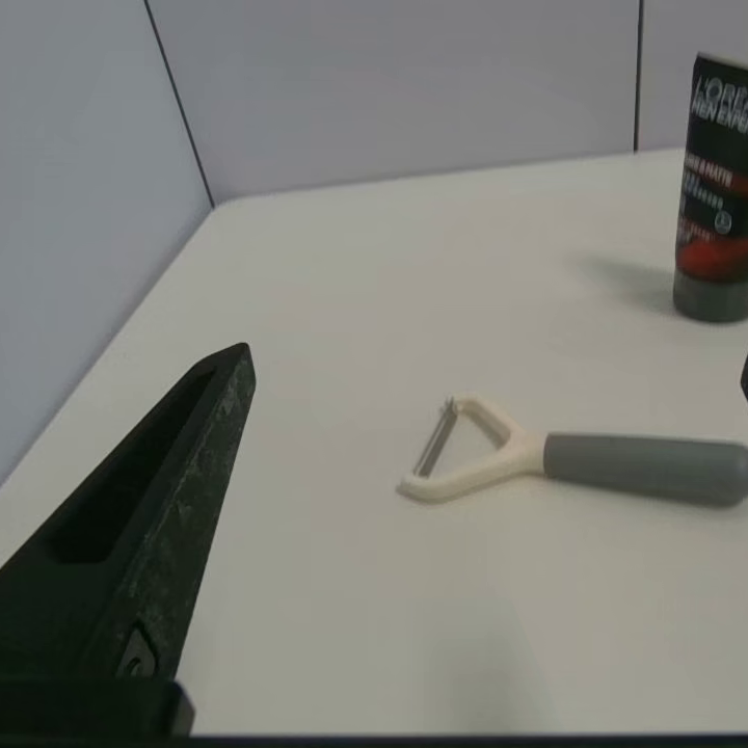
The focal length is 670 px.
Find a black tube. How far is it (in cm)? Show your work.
Location: (733, 188)
Edges: (705, 322), (747, 66)
Size in the image = √((747 - 705)² + (322 - 66)²) = 259 px
True size ≈ 12.7 cm
Depth = focal length · true size / size in the image = 670 · 12.7 / 259 = 32.9 cm
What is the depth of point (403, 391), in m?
0.35
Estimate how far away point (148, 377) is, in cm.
39.9
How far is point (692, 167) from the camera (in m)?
0.35
